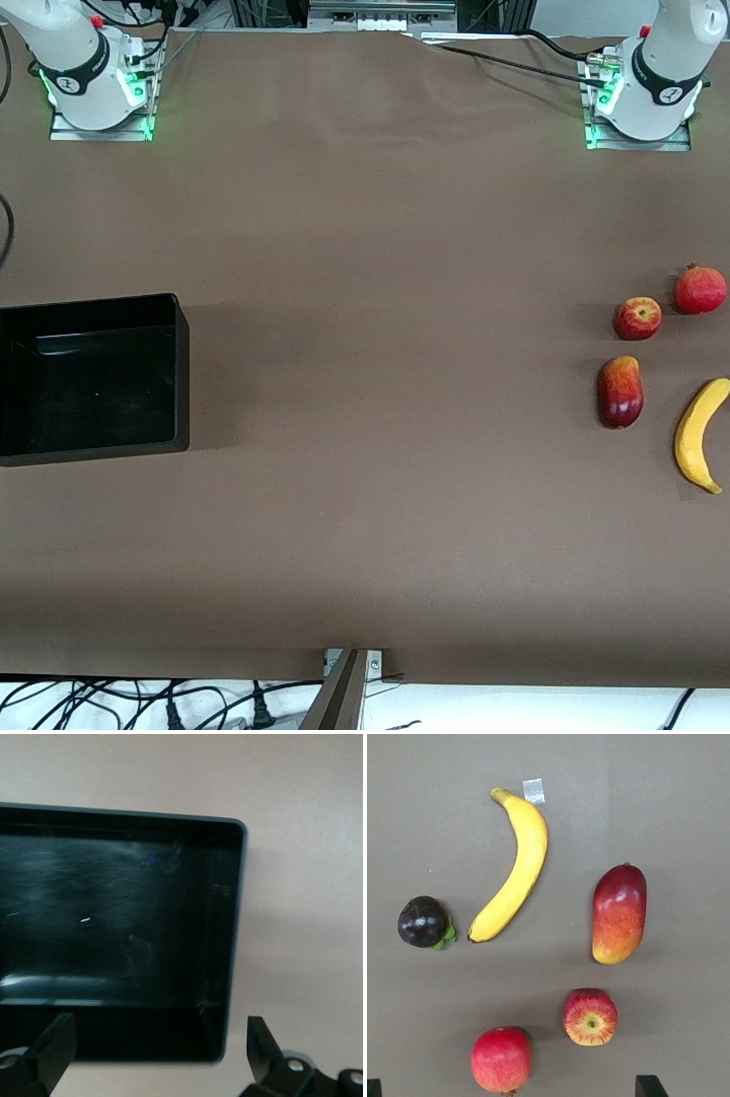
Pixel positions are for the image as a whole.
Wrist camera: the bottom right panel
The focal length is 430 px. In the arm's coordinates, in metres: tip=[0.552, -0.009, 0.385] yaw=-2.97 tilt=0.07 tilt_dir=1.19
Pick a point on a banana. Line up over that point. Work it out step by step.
Banana: at (516, 868)
Spot straight below the gripper: (542, 926)
Gap right in the image ≈ -0.029 m
Gap up in the image ≈ 0.076 m
Image right, in the arm's axes = (cos(yaw), sin(yaw)) = (cos(-2.97), sin(-2.97)) = (-0.985, -0.171)
Image up, in the arm's axes = (-sin(yaw), cos(yaw)) = (0.171, -0.985)
Move = gap right · image right + gap up · image up = -0.029 · (-0.985, -0.171) + 0.076 · (0.171, -0.985) = (0.042, -0.070) m
Goal = tip + move = (0.552, -0.009) + (0.042, -0.070) = (0.594, -0.079) m
Length of the move = √(0.042² + (-0.070)²) = 0.082 m
Lined up before moving (within 0.02 m)? 0.082 ≥ 0.02, so no
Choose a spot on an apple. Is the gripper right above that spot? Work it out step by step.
Apple: at (592, 1015)
Spot straight below the gripper: (542, 926)
Gap right in the image ≈ 0.059 m
Gap up in the image ≈ -0.099 m
Image right, in the arm's axes = (cos(yaw), sin(yaw)) = (cos(-2.97), sin(-2.97)) = (-0.985, -0.171)
Image up, in the arm's axes = (-sin(yaw), cos(yaw)) = (0.171, -0.985)
Move = gap right · image right + gap up · image up = 0.059 · (-0.985, -0.171) + (-0.099) · (0.171, -0.985) = (-0.075, 0.087) m
Goal = tip + move = (0.552, -0.009) + (-0.075, 0.087) = (0.477, 0.078) m
Length of the move = √((-0.075)² + 0.087²) = 0.115 m
Lined up (within 0.02 m)? 0.115 ≥ 0.02, so no
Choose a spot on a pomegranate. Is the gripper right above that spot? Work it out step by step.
Pomegranate: at (501, 1059)
Spot straight below the gripper: (542, 926)
Gap right in the image ≈ -0.050 m
Gap up in the image ≈ -0.151 m
Image right, in the arm's axes = (cos(yaw), sin(yaw)) = (cos(-2.97), sin(-2.97)) = (-0.985, -0.171)
Image up, in the arm's axes = (-sin(yaw), cos(yaw)) = (0.171, -0.985)
Move = gap right · image right + gap up · image up = -0.050 · (-0.985, -0.171) + (-0.151) · (0.171, -0.985) = (0.023, 0.157) m
Goal = tip + move = (0.552, -0.009) + (0.023, 0.157) = (0.575, 0.148) m
Length of the move = √(0.023² + 0.157²) = 0.159 m
Lined up (within 0.02 m)? 0.159 ≥ 0.02, so no
